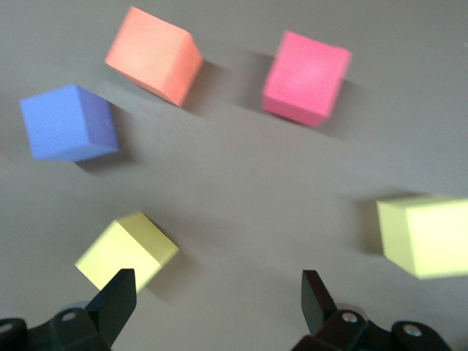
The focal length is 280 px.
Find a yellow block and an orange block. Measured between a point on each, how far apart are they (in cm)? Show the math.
Yellow block: pixel (132, 243), depth ≈ 26.8 cm
Orange block: pixel (155, 53), depth ≈ 26.3 cm
Offset in the image plane ≈ 18.0 cm
Depth offset = 26.8 − 26.3 = 0.5 cm
Total distance = √(offset in the image plane² + depth offset²) = √(18.0² + 0.5²) = 18.0 cm
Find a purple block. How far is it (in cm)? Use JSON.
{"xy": [69, 123], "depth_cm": 27.1}
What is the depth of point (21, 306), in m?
0.34
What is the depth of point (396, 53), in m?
0.30
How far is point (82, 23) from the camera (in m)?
0.33
